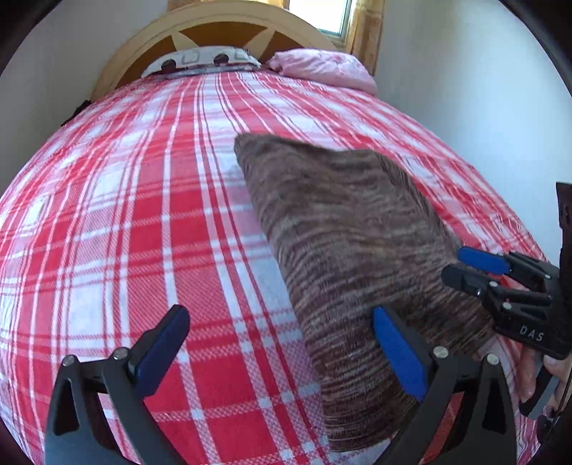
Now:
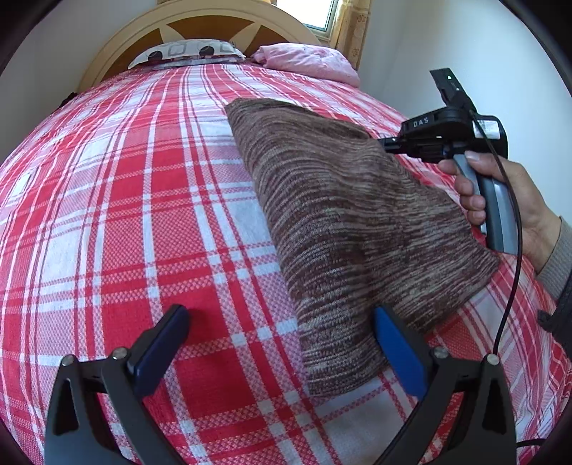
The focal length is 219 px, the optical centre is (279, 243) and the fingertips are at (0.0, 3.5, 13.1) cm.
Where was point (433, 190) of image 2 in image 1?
[451, 236]
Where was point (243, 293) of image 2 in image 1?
[268, 361]
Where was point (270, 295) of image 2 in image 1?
[294, 362]
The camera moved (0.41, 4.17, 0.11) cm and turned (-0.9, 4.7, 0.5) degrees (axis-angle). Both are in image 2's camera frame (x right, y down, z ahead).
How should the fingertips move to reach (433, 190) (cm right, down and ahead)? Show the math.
Same point in image 1: (451, 236)
Lens distortion: too large to triangulate
Estimated depth ≈ 18.1 cm
Right of the camera ≈ 15.9 cm
Down from the camera ≈ -5.5 cm
From the fingertips = (right, down, depth) − fingertips = (15.9, -5.5, 18.1) − (0.0, 3.5, 13.1) = (15.9, -9.0, 5.0) cm
Would the fingertips close on that exact spot? no
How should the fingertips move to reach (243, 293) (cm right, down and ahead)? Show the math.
Same point in image 1: (268, 361)
Lens distortion: too large to triangulate
Estimated depth ≈ 11.8 cm
Right of the camera = (x − centre x) × depth / focal length = (243 − 279) × 11.8 / 219 = -1.9 cm
Down from the camera = (y − centre y) × depth / focal length = (293 − 243) × 11.8 / 219 = 2.7 cm
From the fingertips = (right, down, depth) − fingertips = (-1.9, 2.7, 11.8) − (0.0, 3.5, 13.1) = (-1.9, -0.8, -1.3) cm
Would the fingertips close on that exact spot? maybe
